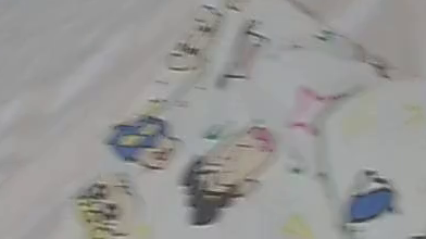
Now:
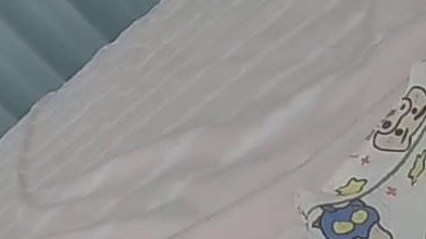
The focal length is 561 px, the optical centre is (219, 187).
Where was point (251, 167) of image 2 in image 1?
[67, 111]
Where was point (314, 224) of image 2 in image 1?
[109, 143]
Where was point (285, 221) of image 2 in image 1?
[93, 152]
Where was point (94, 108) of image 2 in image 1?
out of view
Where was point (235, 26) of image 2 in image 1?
out of view
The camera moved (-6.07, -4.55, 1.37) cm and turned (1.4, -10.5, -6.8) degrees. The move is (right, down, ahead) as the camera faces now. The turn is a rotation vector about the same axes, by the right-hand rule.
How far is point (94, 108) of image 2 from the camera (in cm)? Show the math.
Match in image 1: out of view, so can't triangulate
Estimated depth ≈ 92.8 cm
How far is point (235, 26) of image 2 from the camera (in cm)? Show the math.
Match in image 1: out of view, so can't triangulate
Estimated depth ≈ 74.1 cm
